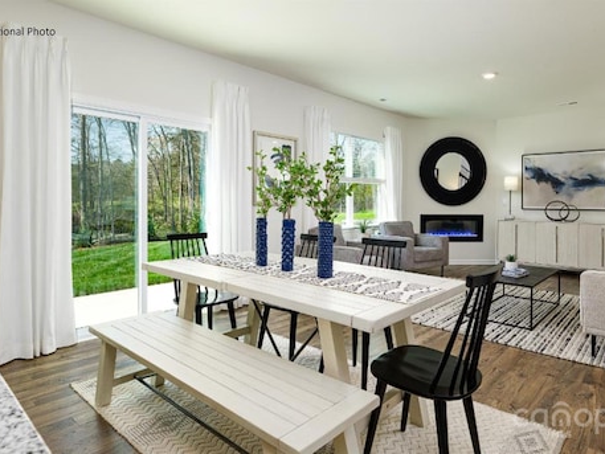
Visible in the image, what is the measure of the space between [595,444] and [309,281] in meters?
1.63

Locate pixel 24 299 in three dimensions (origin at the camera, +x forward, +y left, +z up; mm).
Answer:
(3154, 2026, -532)

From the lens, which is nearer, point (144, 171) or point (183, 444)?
point (183, 444)

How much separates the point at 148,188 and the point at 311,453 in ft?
10.8

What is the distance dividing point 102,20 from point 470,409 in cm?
389

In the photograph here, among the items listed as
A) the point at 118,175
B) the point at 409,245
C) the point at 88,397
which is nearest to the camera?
the point at 88,397

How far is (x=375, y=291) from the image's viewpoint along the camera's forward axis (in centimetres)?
200

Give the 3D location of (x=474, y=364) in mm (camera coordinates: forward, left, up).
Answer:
(1665, -704, -561)

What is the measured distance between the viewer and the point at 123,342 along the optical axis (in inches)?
87.0

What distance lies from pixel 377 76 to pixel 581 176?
160 inches

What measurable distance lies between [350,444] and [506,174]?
707 centimetres

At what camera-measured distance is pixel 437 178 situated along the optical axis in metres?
7.67

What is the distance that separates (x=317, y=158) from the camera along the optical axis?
544cm

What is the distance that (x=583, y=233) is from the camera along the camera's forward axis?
20.4ft

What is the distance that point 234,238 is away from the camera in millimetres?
4483

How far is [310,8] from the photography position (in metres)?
3.21

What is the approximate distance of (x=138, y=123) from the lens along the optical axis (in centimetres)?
390

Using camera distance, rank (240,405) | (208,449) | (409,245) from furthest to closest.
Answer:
(409,245) > (208,449) > (240,405)

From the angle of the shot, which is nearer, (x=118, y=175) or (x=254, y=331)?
(x=254, y=331)

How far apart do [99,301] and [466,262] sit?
6238 millimetres

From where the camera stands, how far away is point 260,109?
4831 mm

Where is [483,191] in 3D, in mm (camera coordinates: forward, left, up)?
(7530, -3358, 662)

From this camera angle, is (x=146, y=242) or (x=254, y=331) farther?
(x=146, y=242)
